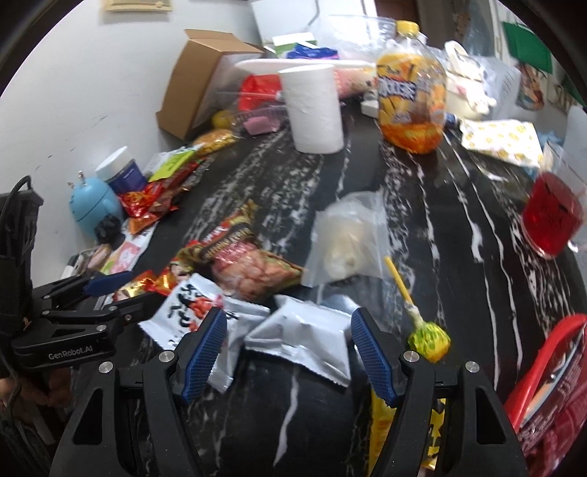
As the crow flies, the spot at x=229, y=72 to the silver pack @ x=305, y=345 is 51.3cm.
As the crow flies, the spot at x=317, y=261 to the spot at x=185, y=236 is 17.0cm.
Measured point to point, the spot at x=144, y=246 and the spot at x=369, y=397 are 29.8cm apart.
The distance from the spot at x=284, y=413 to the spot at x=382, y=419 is 6.4cm.
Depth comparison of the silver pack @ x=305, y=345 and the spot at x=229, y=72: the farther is the spot at x=229, y=72.
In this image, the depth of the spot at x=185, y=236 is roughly 25.2cm.
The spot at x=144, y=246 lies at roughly 25.7cm from the camera.
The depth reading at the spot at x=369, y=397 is 11.6cm.
